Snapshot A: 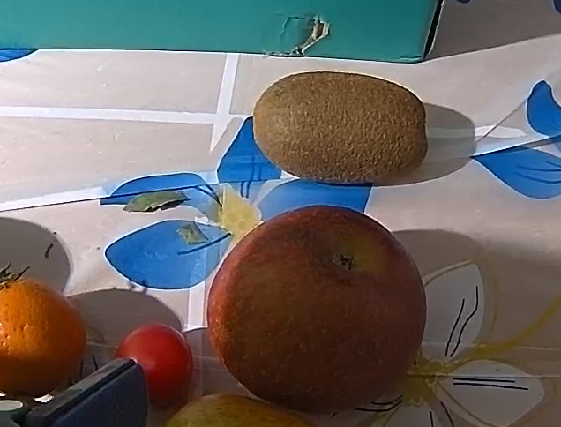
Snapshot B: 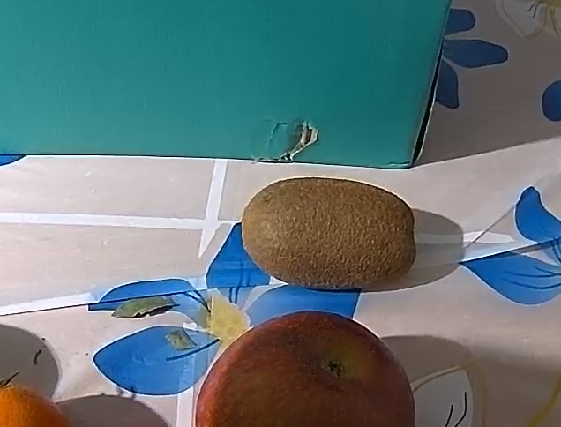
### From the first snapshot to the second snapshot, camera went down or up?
Up

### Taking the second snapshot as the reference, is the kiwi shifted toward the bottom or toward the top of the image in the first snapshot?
Toward the top

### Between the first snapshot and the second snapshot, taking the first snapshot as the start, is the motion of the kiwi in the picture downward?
Yes

